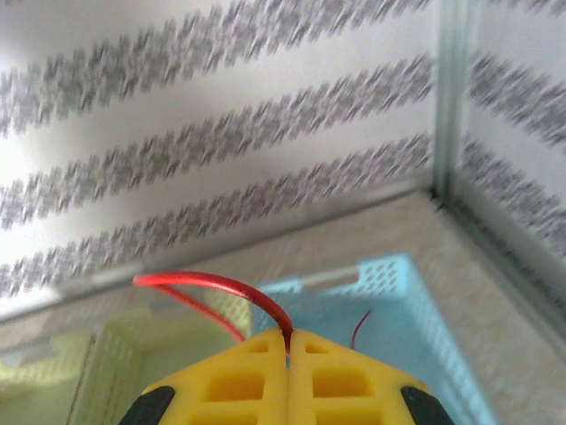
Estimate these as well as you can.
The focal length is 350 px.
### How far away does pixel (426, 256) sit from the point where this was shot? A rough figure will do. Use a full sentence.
Relative to the camera, pixel (426, 256) sits at a depth of 21 in.

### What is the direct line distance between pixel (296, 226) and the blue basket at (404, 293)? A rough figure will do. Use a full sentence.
Measured point to point, pixel (296, 226) and the blue basket at (404, 293) are 10 in apart.

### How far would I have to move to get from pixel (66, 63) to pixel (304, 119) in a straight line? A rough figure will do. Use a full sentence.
The direct distance between pixel (66, 63) and pixel (304, 119) works out to 13 in.

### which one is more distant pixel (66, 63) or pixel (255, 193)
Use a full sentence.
In terms of distance to the camera, between pixel (66, 63) and pixel (255, 193) the larger belongs to pixel (255, 193).

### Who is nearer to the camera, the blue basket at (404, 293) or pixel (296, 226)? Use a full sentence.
Weighing the blue basket at (404, 293) against pixel (296, 226) for camera distance, the nearer is the blue basket at (404, 293).

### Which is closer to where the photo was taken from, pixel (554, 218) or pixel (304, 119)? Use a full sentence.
Of the two, pixel (554, 218) and pixel (304, 119), the one nearest the camera is pixel (554, 218).

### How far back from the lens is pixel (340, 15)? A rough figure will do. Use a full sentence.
The distance from the camera to pixel (340, 15) is 18 in.

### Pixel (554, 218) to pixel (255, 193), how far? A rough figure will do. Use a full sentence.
Measured in 3D, the distance from pixel (554, 218) to pixel (255, 193) is 17 in.

